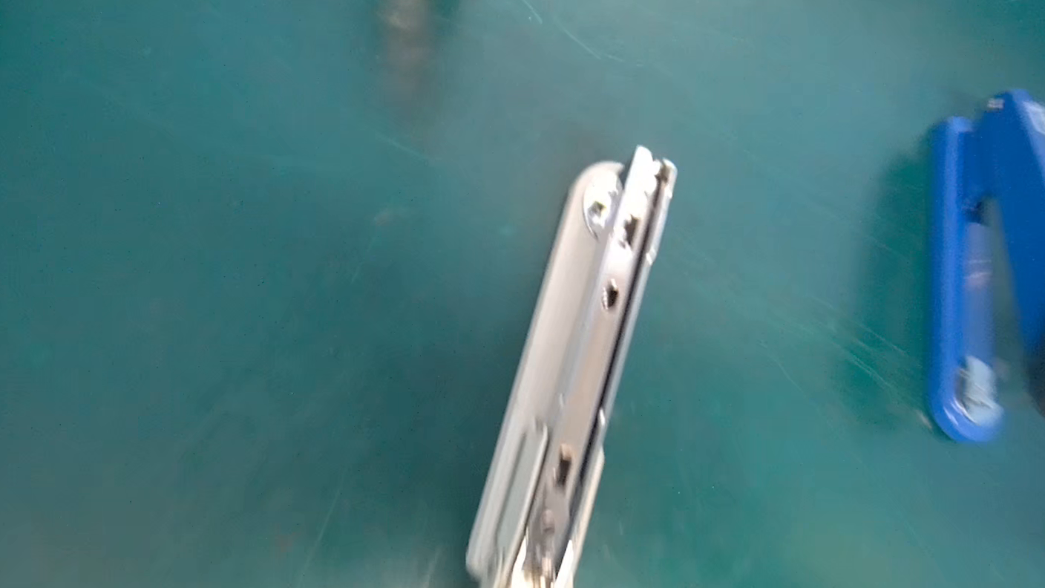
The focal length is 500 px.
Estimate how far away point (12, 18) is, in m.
0.154
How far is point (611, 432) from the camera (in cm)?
18.6
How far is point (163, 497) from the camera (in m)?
0.146
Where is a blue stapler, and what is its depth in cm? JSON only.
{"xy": [1002, 158], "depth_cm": 22.8}
